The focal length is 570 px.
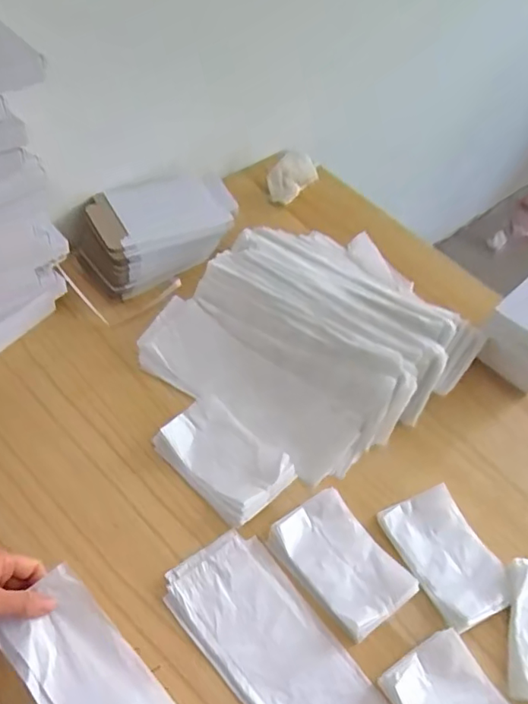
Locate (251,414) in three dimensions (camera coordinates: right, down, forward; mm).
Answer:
(-16, 73, 615)

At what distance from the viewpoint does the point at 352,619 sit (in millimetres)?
474

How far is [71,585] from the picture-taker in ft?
1.409

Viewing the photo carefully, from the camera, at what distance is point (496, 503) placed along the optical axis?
599 millimetres

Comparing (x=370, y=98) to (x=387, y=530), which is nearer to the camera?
(x=387, y=530)

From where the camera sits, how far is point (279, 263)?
685mm

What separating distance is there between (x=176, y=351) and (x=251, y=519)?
21.3 cm

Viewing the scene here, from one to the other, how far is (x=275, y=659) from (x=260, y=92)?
692 millimetres

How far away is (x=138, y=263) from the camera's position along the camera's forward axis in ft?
2.287

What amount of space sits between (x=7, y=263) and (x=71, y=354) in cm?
12.2

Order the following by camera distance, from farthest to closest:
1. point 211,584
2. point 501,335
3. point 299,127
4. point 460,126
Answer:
1. point 460,126
2. point 299,127
3. point 501,335
4. point 211,584

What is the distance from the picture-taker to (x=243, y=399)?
2.043 feet

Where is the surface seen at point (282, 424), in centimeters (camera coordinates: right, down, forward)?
(1.8, 8.2, 60.6)

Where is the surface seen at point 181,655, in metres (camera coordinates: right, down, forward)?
(-0.071, 0.264, 0.448)

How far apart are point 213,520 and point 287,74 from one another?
600 mm

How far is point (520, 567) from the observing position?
0.520 metres

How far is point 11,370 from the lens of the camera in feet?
2.045

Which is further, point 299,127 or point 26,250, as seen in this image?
point 299,127

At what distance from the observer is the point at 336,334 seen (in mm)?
639

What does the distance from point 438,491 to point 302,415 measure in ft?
0.514

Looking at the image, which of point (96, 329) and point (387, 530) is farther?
point (96, 329)

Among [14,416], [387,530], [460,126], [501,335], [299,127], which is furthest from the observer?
[460,126]

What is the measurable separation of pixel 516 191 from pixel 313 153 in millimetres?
920
